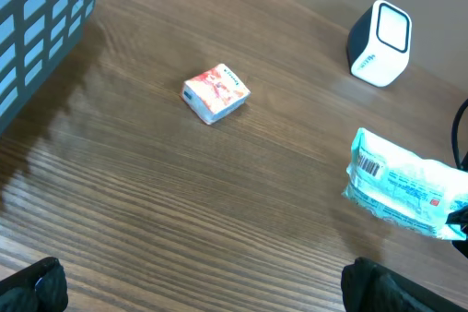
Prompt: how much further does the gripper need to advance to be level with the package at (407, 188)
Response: About 5.7 in

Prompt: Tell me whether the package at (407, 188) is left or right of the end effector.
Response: Right

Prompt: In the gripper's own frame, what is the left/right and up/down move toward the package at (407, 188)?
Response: Right by 6.6 in and down by 2.1 in

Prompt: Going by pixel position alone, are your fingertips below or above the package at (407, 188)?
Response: Below

